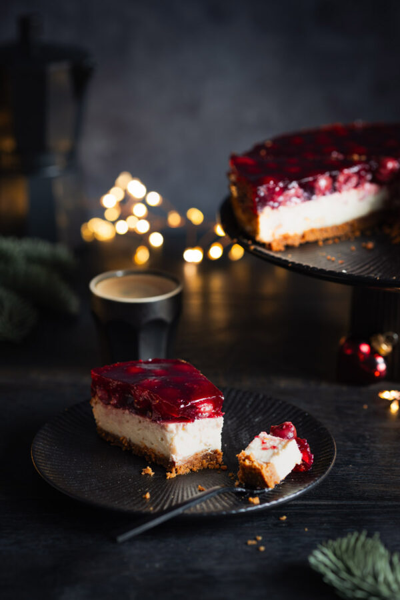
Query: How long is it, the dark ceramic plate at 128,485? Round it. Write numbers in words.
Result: Eight inches
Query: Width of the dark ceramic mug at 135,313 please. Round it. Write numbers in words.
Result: Three inches
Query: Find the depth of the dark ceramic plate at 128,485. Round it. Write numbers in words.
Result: Thirty-one inches
